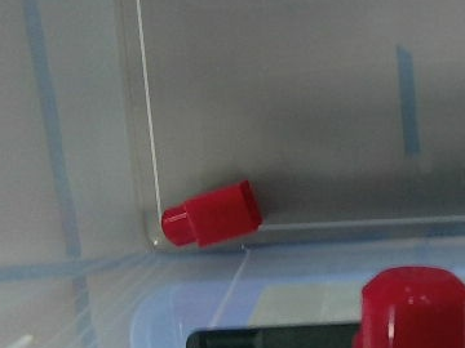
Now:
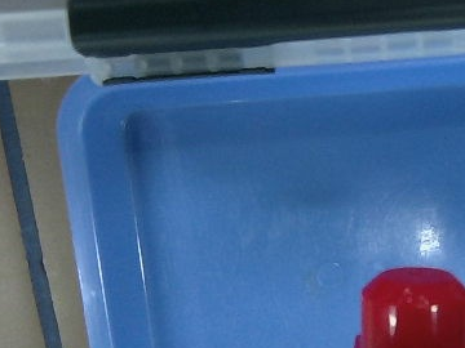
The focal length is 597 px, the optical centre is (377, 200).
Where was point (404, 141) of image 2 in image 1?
hidden
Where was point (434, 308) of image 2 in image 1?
moved
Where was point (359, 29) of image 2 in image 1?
out of view
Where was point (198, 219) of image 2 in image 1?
out of view
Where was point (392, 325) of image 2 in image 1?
moved
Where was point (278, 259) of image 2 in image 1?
out of view
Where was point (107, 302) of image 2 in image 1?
out of view
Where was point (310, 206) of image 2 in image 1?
out of view
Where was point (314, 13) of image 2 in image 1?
out of view
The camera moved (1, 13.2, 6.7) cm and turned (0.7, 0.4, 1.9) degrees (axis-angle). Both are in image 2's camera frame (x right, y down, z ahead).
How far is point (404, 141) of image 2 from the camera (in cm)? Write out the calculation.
Same point in image 1: hidden, so can't triangulate
Depth ≈ 34.8 cm
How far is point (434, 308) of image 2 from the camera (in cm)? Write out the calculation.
Same point in image 1: it moved, so can't triangulate
Depth ≈ 14.1 cm
